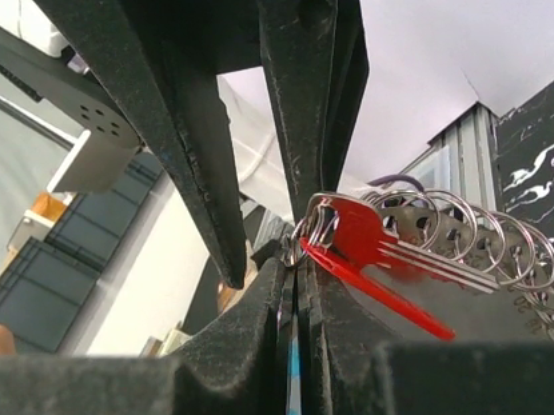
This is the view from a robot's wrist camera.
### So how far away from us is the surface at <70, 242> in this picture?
around 236.6 centimeters

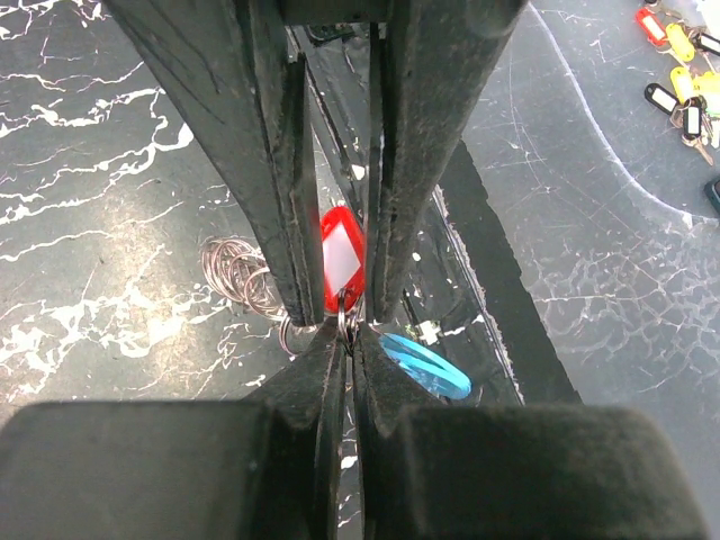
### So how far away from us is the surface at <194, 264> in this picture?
around 36.0 centimeters

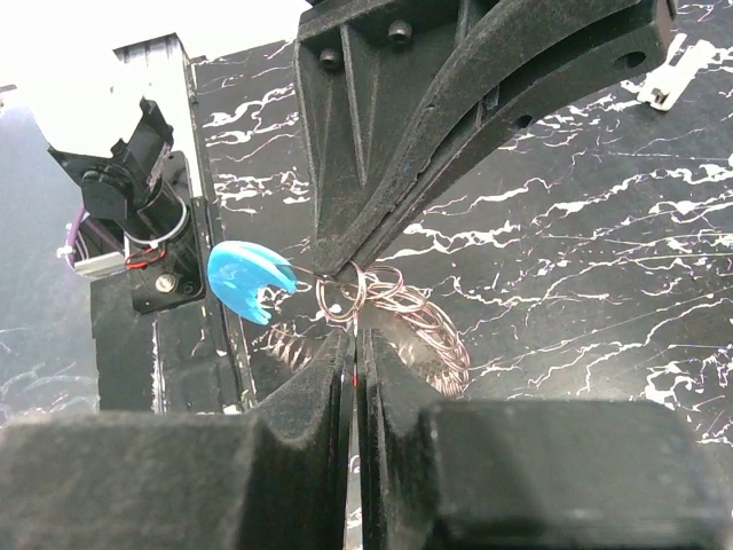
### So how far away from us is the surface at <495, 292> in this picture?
around 41.4 centimeters

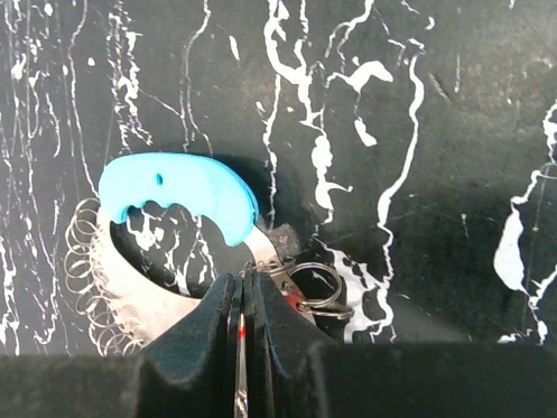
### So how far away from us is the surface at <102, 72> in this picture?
around 23.9 centimeters

